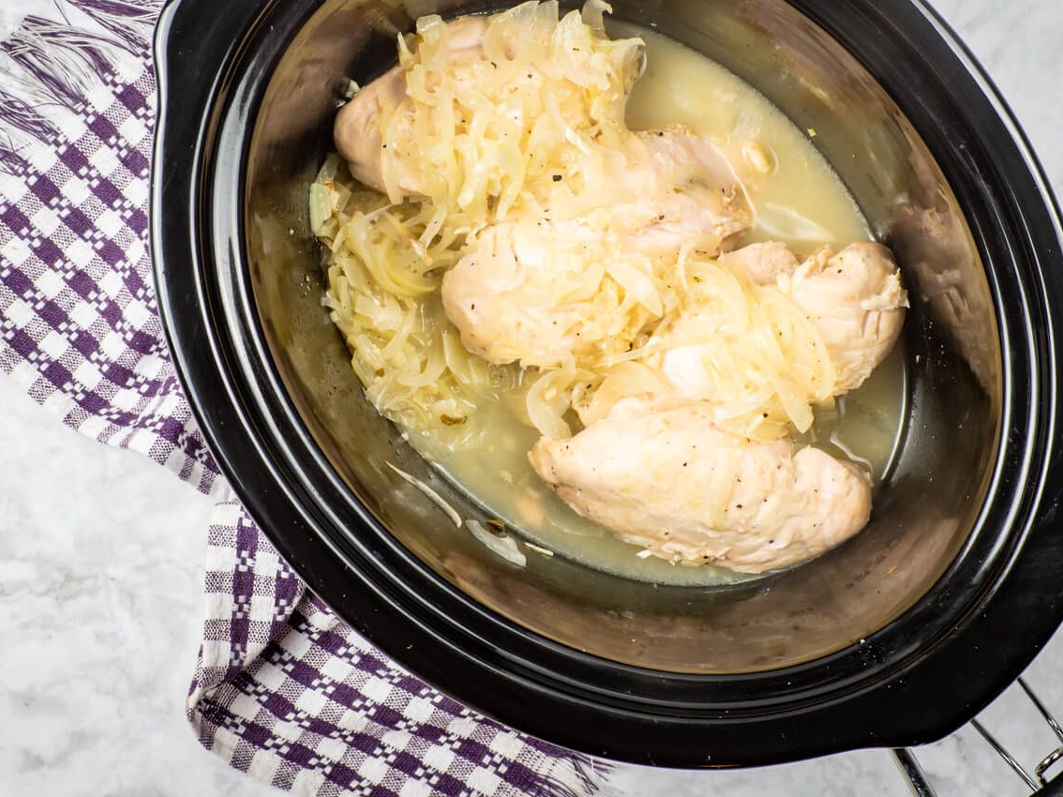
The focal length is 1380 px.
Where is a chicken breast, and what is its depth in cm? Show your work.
Pixel: (704, 489)
Edge pixels: (530, 456), (867, 518)
Span in the image = √((867 - 530)² + (518 - 456)²) = 343 px
Real span ≈ 12.0 cm
Distance from the camera = focal length × real span / span in the image = 1380 × 12.0 / 343 = 48.3 cm
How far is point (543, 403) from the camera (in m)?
0.51
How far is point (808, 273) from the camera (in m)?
0.50
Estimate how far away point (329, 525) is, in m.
0.44
